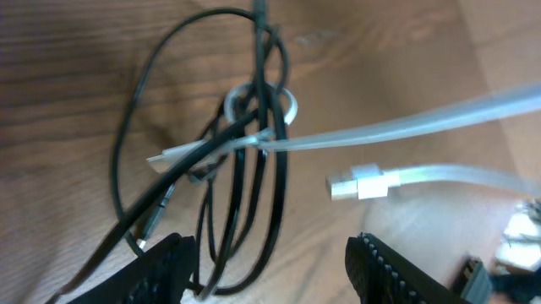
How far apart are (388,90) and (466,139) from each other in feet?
0.81

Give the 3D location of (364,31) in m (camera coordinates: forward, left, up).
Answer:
(0.409, -0.138, 0.181)

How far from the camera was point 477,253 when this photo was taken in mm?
495

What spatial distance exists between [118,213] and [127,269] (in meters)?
0.16

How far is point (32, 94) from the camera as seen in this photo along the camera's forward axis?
0.19m

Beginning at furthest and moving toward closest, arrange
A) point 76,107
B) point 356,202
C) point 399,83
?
1. point 399,83
2. point 356,202
3. point 76,107

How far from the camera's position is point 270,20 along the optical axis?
12.32 inches

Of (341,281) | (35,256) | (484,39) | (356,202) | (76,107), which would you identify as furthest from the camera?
(484,39)

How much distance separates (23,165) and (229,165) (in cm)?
14.8

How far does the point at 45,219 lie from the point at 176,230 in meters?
0.09

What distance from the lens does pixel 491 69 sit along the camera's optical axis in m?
0.64

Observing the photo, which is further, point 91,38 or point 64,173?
point 91,38

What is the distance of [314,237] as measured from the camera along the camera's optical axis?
300mm

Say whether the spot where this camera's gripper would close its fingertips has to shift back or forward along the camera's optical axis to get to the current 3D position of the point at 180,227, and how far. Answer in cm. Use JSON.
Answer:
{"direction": "forward", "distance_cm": 13.2}

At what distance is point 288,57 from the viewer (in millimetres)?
318

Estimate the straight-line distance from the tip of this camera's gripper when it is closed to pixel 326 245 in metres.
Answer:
0.23

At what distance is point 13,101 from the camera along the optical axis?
0.598 feet

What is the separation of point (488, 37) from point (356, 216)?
23.52 inches

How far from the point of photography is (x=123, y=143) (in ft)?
0.70

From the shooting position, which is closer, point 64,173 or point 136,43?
point 64,173

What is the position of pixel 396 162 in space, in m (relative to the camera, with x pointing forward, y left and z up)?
(0.401, -0.180, -0.015)

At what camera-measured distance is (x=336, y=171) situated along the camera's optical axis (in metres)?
0.33

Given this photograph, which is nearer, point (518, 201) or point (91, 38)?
point (91, 38)

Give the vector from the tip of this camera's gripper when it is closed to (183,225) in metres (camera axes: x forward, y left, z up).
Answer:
(0.133, 0.074, -0.027)

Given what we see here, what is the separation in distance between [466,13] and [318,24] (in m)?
0.51

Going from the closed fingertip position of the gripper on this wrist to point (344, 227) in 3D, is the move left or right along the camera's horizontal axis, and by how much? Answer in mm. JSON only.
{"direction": "right", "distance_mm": 86}

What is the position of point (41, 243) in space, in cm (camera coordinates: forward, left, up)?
(17.9, 15.2, -6.0)
